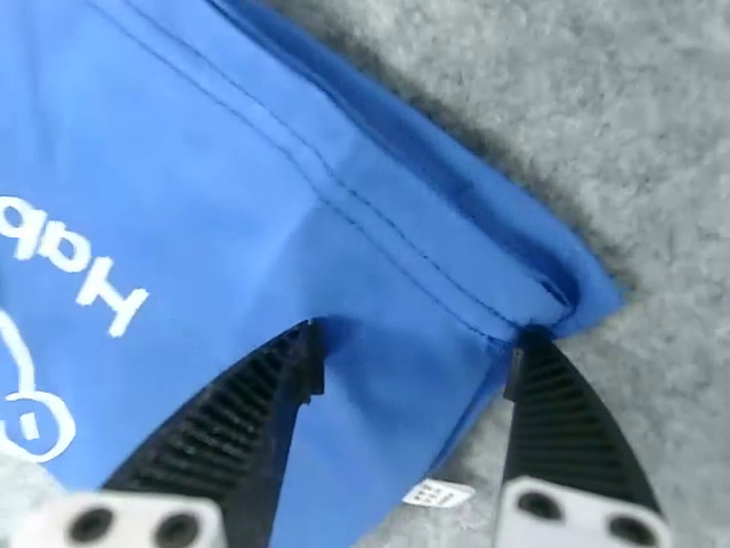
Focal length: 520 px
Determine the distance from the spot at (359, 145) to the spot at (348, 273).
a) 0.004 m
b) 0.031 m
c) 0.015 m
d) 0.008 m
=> b
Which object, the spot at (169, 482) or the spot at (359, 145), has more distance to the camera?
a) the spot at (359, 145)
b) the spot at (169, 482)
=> a
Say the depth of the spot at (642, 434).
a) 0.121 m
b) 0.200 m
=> a
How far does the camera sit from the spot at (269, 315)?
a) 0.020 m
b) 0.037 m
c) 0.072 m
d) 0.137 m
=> d
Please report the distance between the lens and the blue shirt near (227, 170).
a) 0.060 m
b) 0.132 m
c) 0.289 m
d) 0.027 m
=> b
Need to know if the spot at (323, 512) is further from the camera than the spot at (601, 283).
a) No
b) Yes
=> b
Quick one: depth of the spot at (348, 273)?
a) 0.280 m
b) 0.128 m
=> b
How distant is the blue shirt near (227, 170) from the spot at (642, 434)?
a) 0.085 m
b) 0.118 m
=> b
